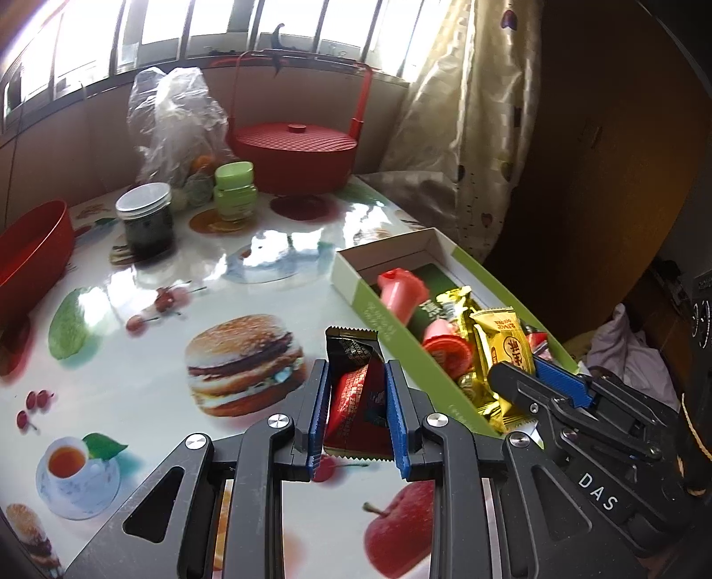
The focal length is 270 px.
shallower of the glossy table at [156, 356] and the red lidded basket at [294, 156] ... glossy table
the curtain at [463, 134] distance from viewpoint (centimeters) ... 52.8
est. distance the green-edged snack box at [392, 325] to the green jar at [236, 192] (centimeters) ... 24.1
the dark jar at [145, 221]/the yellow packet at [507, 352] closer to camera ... yellow packet
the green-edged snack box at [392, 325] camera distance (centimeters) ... 21.0
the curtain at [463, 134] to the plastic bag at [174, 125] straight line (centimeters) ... 59.5
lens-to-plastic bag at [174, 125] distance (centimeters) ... 24.3
